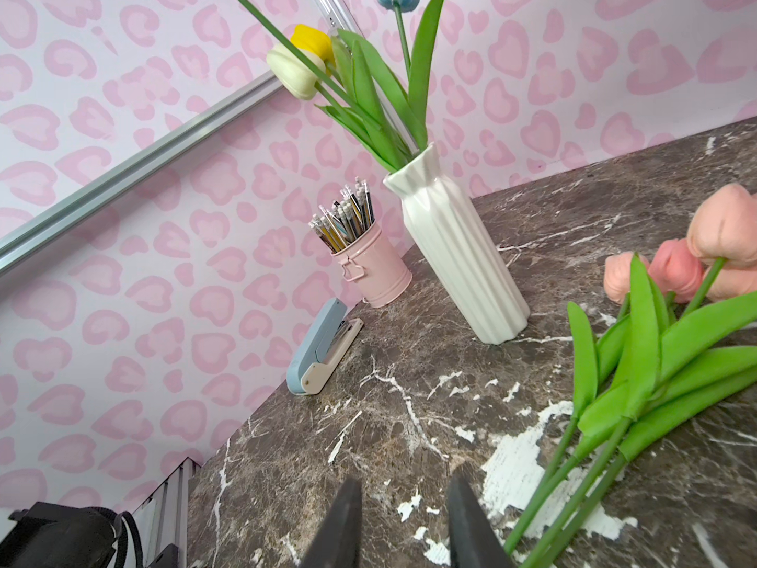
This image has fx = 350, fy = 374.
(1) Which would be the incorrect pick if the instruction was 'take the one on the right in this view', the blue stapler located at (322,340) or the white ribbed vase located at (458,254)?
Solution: the blue stapler
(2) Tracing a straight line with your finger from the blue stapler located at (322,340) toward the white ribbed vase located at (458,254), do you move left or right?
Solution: right
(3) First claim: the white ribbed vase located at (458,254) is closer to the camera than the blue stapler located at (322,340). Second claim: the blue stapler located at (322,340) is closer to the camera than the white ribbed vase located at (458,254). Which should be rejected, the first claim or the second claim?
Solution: the second claim
